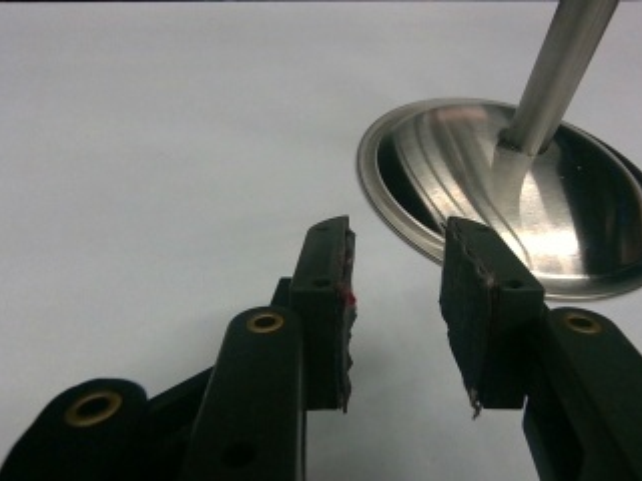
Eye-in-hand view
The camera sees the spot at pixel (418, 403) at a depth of 12.4 cm.
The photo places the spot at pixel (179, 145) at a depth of 20.7 cm.
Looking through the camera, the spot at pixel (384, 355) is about 13.4 cm away.
